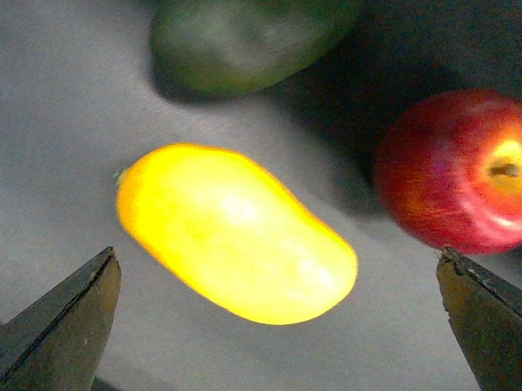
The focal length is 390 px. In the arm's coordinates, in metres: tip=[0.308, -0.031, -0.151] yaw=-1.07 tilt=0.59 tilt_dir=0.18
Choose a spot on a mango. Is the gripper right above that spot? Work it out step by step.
Mango: pixel (234, 229)
Spot straight below the gripper: (227, 229)
Gap right in the picture ≈ 0.004 m
Gap up in the picture ≈ 0.000 m
Picture right, in the arm's axes = (cos(yaw), sin(yaw)) = (cos(-1.07), sin(-1.07)) = (0.480, -0.877)
Picture up, in the arm's axes = (-sin(yaw), cos(yaw)) = (0.877, 0.480)
Move = gap right · picture right + gap up · picture up = 0.004 · (0.480, -0.877) + 0.000 · (0.877, 0.480) = (0.002, -0.004) m
Target = tip + move = (0.308, -0.031) + (0.002, -0.004) = (0.310, -0.035) m
Length of the move = √(0.002² + (-0.004)²) = 0.004 m
Lined up (within 0.02 m)? 0.004 < 0.02, so yes
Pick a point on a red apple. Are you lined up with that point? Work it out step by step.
Red apple: pixel (467, 171)
Spot straight below the gripper: (227, 229)
Gap right in the picture ≈ 0.095 m
Gap up in the picture ≈ 0.026 m
Picture right, in the arm's axes = (cos(yaw), sin(yaw)) = (cos(-1.07), sin(-1.07)) = (0.480, -0.877)
Picture up, in the arm's axes = (-sin(yaw), cos(yaw)) = (0.877, 0.480)
Move = gap right · picture right + gap up · picture up = 0.095 · (0.480, -0.877) + 0.026 · (0.877, 0.480) = (0.068, -0.071) m
Target = tip + move = (0.308, -0.031) + (0.068, -0.071) = (0.376, -0.102) m
Length of the move = √(0.068² + (-0.071)²) = 0.098 m
Lined up (within 0.02 m)? 0.098 ≥ 0.02, so no
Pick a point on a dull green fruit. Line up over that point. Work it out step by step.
Dull green fruit: pixel (254, 21)
Spot straight below the gripper: (227, 229)
Gap right in the picture ≈ 0.007 m
Gap up in the picture ≈ 0.082 m
Picture right, in the arm's axes = (cos(yaw), sin(yaw)) = (cos(-1.07), sin(-1.07)) = (0.480, -0.877)
Picture up, in the arm's axes = (-sin(yaw), cos(yaw)) = (0.877, 0.480)
Move = gap right · picture right + gap up · picture up = 0.007 · (0.480, -0.877) + 0.082 · (0.877, 0.480) = (0.075, 0.033) m
Target = tip + move = (0.308, -0.031) + (0.075, 0.033) = (0.383, 0.002) m
Length of the move = √(0.075² + 0.033²) = 0.082 m
Already lined up (within 0.02 m)? 0.082 ≥ 0.02, so no
